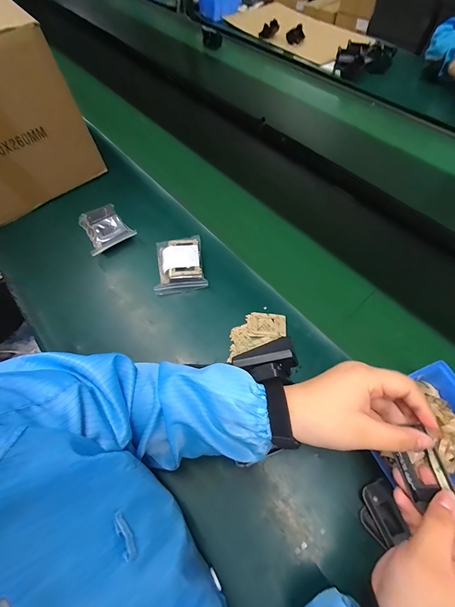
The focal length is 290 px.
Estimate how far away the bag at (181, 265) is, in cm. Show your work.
Endpoints: (153, 290), (207, 280)
Actual size: about 9.6 cm
Size in pixels = sqrt((207 - 153)^2 + (290 - 280)^2) = 55 px
Distance = focal length * actual size / size in pixels = 290 * 9.6 / 55 = 50.6 cm
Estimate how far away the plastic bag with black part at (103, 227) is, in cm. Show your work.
Endpoints: (91, 253), (136, 230)
Actual size: about 9.7 cm
Size in pixels = sqrt((136 - 91)^2 + (253 - 230)^2) = 51 px
Distance = focal length * actual size / size in pixels = 290 * 9.7 / 51 = 55.2 cm
